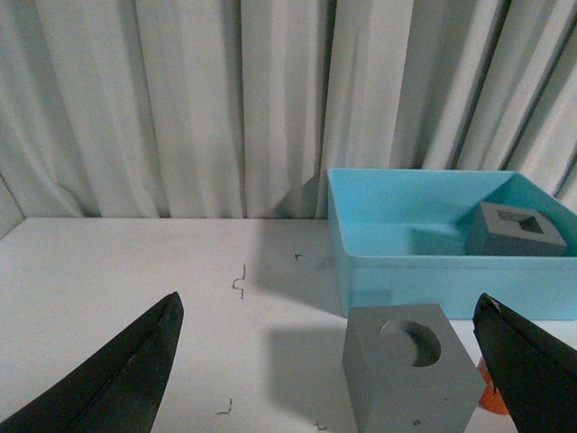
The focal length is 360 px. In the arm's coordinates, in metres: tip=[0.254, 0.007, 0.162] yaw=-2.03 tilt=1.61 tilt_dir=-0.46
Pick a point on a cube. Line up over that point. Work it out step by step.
Cube: at (413, 378)
Where the gripper would land: below the picture
Error right in the picture ≈ 0.097 m
Error up in the picture ≈ 0.109 m
Picture right, in the arm's axes = (cos(yaw), sin(yaw)) = (cos(-2.03), sin(-2.03)) = (-0.443, -0.896)
Picture up, in the arm's axes = (-sin(yaw), cos(yaw)) = (0.896, -0.443)
Move = error right × picture right + error up × picture up = 0.097 × (-0.443, -0.896) + 0.109 × (0.896, -0.443) = (0.055, -0.135) m
Target = tip + move = (0.254, 0.007) + (0.055, -0.135) = (0.309, -0.128) m
Length of the move = √(0.055² + (-0.135)²) = 0.146 m
Lined up before moving (within 0.02 m)? 0.146 ≥ 0.02, so no
